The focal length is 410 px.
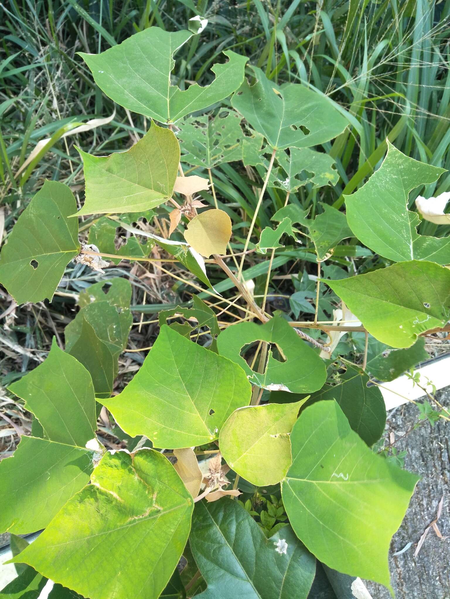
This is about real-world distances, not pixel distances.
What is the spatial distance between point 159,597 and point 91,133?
1.27 m

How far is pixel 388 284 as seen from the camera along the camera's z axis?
40cm

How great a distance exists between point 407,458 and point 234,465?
0.54m

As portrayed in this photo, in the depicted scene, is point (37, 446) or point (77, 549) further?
point (37, 446)

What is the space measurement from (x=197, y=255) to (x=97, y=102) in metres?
0.99

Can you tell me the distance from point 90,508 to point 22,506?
0.38ft

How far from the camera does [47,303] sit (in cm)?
113

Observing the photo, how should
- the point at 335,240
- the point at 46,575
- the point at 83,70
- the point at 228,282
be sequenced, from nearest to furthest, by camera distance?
the point at 46,575 < the point at 335,240 < the point at 228,282 < the point at 83,70

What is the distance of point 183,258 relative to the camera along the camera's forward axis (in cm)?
53

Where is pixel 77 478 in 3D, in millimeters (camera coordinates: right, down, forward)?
(-160, 195, 442)

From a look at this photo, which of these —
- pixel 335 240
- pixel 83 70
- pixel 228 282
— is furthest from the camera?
pixel 83 70

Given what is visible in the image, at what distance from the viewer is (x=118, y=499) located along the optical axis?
37 cm

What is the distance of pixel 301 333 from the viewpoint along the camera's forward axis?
68 cm

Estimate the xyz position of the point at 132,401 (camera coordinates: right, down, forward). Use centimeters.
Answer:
(-9, 10, 40)

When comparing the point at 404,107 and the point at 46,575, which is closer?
the point at 46,575

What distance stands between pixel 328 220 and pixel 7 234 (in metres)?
0.87

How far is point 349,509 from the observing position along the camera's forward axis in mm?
380

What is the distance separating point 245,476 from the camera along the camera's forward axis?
1.25 feet

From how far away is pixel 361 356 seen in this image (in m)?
0.91

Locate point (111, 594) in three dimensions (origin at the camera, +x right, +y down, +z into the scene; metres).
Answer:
(-0.09, 0.25, 0.34)

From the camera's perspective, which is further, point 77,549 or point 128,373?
point 128,373

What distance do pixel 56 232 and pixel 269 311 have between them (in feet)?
2.23

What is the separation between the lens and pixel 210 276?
1.15 meters
